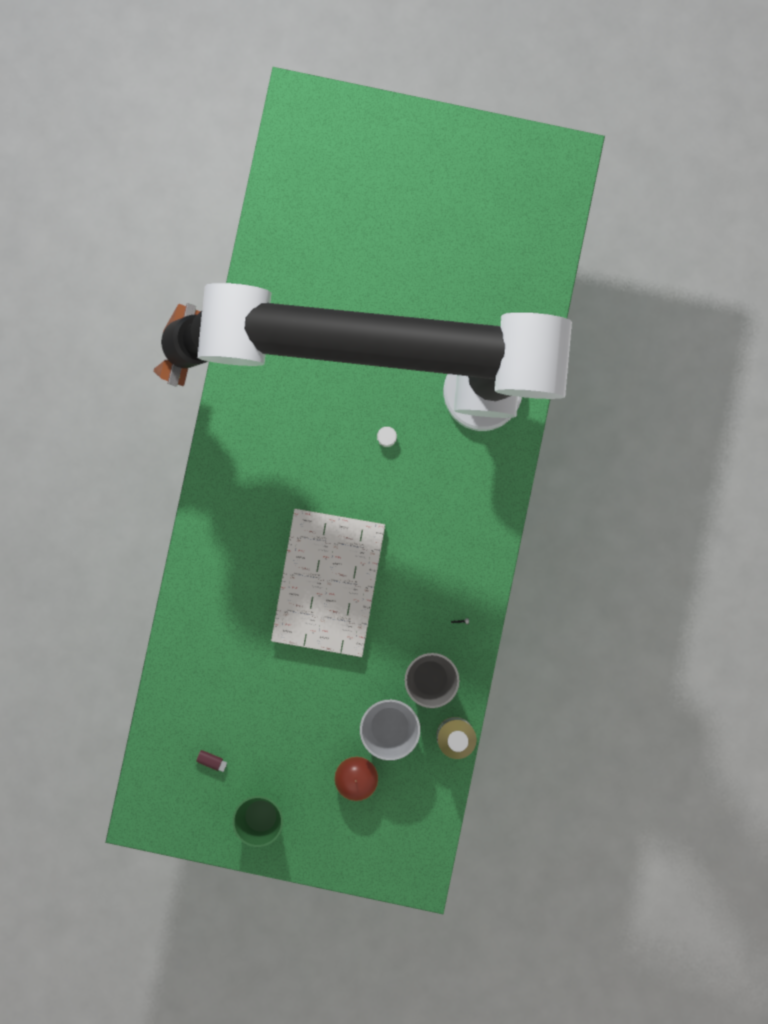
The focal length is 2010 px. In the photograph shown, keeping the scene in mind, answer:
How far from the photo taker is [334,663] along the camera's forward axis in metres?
3.156

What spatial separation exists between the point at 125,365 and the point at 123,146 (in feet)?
1.383

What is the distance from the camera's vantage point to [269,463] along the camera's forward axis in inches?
124.81

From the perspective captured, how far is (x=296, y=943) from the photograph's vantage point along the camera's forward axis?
12.423 ft

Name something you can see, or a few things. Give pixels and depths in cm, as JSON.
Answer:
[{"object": "book", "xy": [328, 582], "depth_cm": 313.4}, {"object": "plug", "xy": [211, 761], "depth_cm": 313.2}]

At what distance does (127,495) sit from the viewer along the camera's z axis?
12.549 feet

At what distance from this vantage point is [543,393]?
265.2cm

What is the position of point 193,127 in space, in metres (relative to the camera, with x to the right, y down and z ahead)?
(-0.365, -0.737, 3.857)

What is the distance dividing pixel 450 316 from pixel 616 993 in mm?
1395

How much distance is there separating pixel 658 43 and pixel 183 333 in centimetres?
141.2

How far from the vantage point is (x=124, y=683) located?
12.496ft

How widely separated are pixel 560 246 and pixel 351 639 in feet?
2.308

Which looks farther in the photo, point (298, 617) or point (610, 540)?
point (610, 540)

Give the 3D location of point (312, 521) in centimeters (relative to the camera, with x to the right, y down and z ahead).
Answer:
(-11.2, 1.5, 313.9)

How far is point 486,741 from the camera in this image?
380.4cm

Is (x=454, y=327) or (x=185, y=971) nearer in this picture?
(x=454, y=327)

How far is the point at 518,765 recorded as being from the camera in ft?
12.473

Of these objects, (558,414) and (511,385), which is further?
(558,414)
